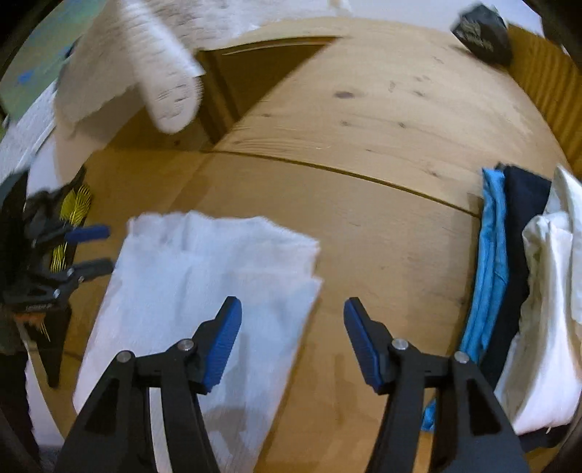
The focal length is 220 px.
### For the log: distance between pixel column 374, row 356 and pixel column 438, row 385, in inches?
1.2 inches

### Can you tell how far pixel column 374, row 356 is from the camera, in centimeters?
7.3 centimeters

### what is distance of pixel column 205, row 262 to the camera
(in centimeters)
18.8 centimeters

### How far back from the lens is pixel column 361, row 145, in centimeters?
21.0 centimeters

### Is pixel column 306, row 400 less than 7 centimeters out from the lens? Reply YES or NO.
NO

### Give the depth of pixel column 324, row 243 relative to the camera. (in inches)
6.7 inches

